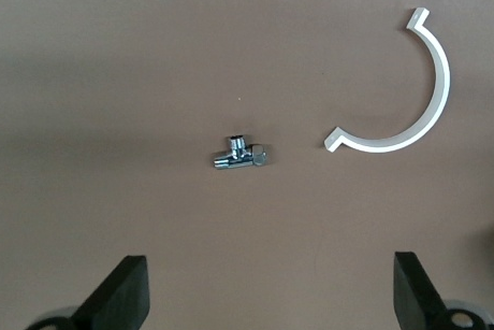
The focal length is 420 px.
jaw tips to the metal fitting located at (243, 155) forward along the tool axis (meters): 0.313
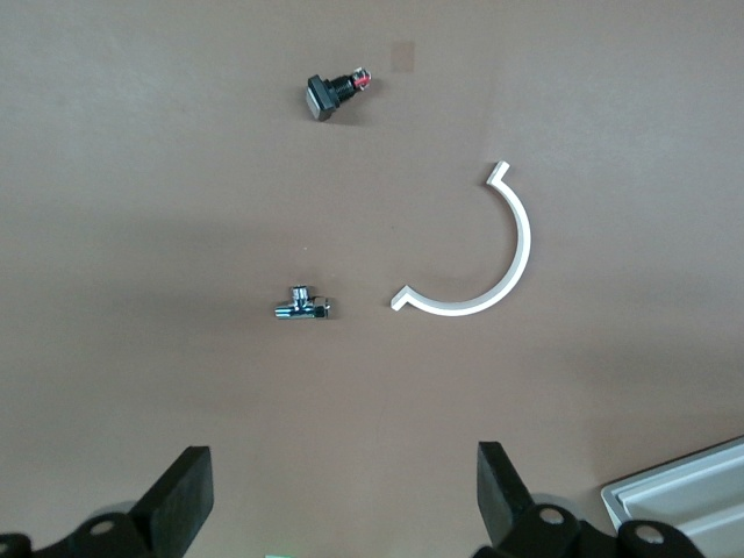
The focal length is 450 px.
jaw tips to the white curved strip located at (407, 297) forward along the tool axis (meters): 0.335
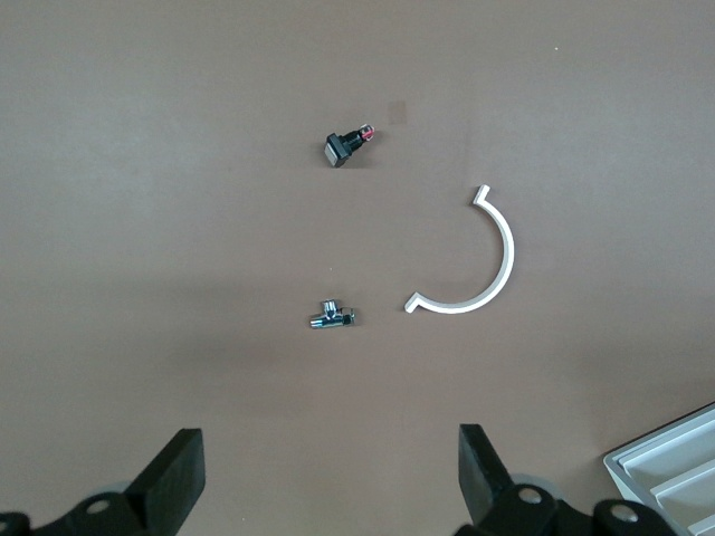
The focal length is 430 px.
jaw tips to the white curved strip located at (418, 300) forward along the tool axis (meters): 0.416
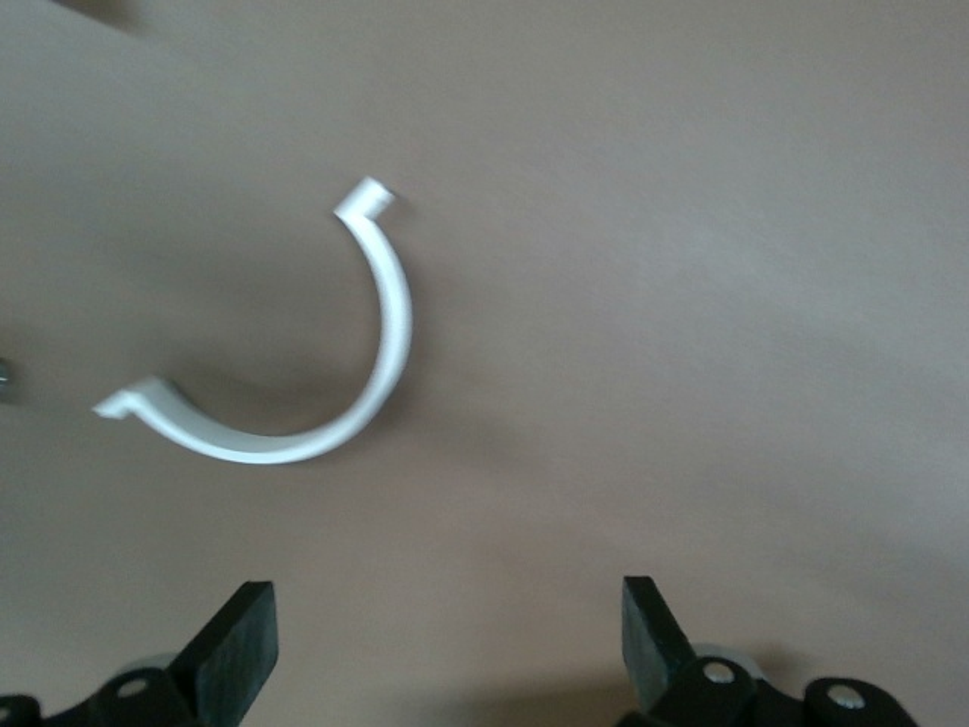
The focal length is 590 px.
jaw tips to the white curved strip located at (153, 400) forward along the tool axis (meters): 0.158
